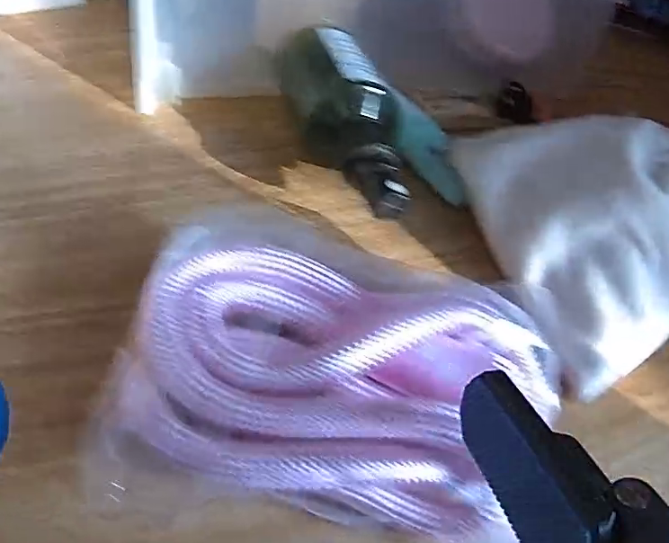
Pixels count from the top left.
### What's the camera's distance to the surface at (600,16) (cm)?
26cm

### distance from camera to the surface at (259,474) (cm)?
13cm

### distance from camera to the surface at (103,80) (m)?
0.24m

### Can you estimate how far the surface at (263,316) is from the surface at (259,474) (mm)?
43mm

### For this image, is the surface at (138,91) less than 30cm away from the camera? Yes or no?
Yes

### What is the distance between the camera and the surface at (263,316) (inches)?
6in

